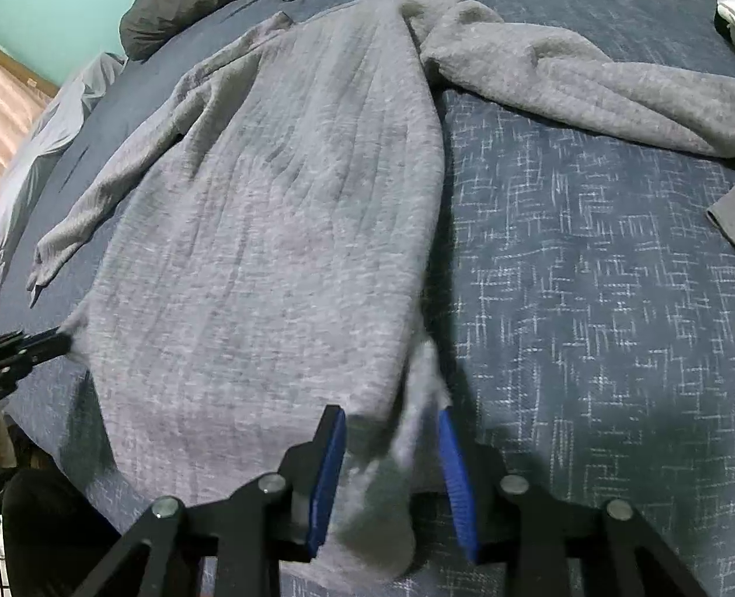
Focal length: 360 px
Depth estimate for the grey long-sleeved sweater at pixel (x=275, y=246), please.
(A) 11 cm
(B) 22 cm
B
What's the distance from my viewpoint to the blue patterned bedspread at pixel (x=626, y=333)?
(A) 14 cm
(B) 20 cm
A
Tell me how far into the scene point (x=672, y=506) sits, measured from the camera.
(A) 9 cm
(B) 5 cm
A
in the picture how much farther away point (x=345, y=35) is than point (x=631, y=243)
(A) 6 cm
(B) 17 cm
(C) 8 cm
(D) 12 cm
B
